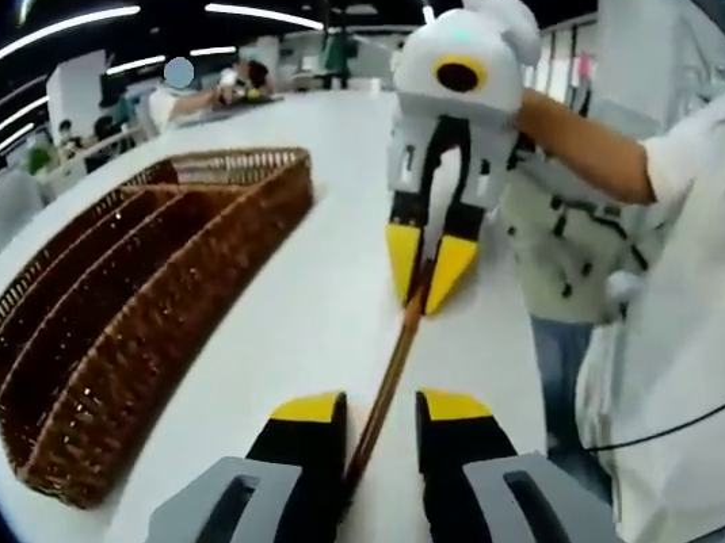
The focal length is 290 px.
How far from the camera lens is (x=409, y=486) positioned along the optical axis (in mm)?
96

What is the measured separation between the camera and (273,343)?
0.509ft

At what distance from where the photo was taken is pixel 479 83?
120 mm

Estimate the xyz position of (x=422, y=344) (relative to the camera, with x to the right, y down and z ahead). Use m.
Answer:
(0.033, 0.041, 0.156)

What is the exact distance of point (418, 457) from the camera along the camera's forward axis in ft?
0.351

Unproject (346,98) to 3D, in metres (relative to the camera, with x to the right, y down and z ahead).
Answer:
(-0.072, -0.754, 1.087)

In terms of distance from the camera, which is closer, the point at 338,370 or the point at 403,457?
the point at 403,457

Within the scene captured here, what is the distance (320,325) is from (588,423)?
35.8cm

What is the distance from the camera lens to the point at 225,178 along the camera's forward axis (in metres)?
0.316

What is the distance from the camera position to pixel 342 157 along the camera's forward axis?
402 millimetres

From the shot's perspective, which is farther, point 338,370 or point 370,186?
point 370,186

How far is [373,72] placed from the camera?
153.22 inches

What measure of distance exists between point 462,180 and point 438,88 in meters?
0.061

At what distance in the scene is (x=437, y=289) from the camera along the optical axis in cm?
16.8

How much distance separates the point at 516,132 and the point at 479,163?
0.039 metres

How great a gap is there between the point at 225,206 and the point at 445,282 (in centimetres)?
18.3

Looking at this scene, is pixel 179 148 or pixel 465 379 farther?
pixel 179 148
